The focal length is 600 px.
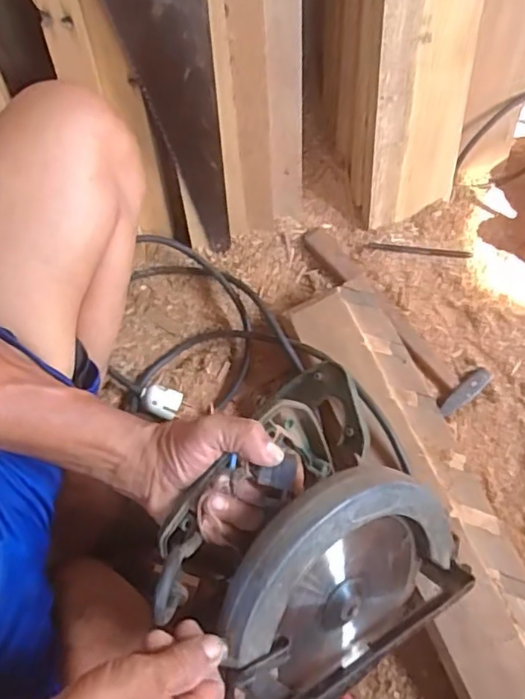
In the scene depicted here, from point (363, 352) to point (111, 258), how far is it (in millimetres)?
313

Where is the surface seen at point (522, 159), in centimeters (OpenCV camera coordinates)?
(35.5, -26.3, 82.8)

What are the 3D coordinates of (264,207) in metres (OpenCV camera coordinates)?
(0.001, -0.181, 0.749)

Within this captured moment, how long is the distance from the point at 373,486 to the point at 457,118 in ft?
1.569

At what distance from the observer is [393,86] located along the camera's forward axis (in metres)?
0.657

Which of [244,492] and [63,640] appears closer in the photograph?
[244,492]

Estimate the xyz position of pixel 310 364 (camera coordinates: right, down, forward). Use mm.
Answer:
(53, 15, 686)

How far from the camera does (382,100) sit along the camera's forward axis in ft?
2.197

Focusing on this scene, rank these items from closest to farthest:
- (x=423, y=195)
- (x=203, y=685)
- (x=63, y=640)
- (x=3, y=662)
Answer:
(x=203, y=685) → (x=3, y=662) → (x=63, y=640) → (x=423, y=195)

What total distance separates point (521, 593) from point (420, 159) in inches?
19.27

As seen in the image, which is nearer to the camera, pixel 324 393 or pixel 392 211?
pixel 324 393

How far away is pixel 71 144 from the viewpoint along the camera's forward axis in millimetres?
455

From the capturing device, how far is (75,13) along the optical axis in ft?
1.695

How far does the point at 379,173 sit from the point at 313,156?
0.126 meters

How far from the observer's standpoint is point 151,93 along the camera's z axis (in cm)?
59.2

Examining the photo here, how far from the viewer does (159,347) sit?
75.5cm

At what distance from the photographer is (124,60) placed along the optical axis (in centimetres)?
56.7

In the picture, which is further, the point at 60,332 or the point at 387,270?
the point at 387,270

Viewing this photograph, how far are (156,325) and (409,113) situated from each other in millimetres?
393

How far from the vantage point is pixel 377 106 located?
0.675 metres

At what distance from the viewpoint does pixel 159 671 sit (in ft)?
1.196

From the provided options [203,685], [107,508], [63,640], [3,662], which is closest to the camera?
[203,685]

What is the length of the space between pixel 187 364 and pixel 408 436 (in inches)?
10.86
